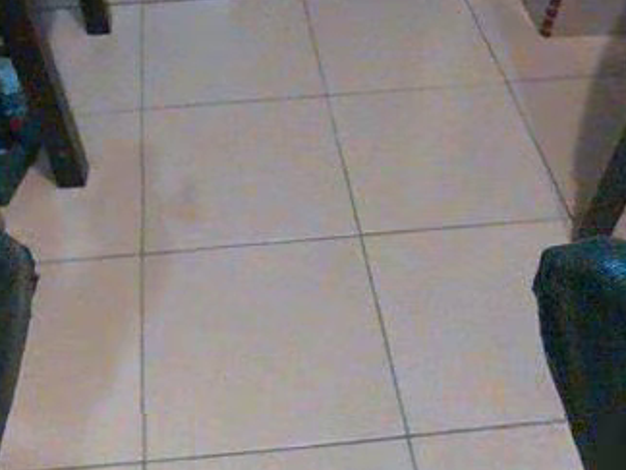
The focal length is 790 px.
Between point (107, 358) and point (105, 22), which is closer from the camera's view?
point (107, 358)

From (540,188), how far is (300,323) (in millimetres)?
371

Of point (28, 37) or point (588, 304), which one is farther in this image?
point (28, 37)

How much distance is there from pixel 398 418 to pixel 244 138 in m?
0.45

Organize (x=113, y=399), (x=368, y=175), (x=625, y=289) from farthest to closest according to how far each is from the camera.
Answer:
1. (x=368, y=175)
2. (x=113, y=399)
3. (x=625, y=289)

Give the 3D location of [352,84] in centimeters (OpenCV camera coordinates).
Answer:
(5.7, -22.1, 116.5)

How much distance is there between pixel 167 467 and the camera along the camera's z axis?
808 millimetres

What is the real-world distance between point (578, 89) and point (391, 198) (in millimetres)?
348

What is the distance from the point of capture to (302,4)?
128.2 centimetres

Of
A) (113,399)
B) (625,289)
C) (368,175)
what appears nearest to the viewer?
(625,289)

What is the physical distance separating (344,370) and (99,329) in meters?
0.29

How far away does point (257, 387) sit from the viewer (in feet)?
2.84

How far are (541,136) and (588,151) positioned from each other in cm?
6.3

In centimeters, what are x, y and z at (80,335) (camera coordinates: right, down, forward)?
(-27.2, 11.7, 89.6)

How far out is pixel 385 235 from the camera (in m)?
0.99

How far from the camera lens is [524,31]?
1.24 meters

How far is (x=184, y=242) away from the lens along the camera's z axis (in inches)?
38.53

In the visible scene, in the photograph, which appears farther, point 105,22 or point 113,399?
point 105,22

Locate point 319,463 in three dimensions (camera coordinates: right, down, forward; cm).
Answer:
(0.6, 23.8, 81.7)

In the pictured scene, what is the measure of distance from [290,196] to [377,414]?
31.7cm

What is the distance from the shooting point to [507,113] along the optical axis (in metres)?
1.13

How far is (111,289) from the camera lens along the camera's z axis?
935 mm

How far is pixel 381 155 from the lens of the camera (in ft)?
3.52
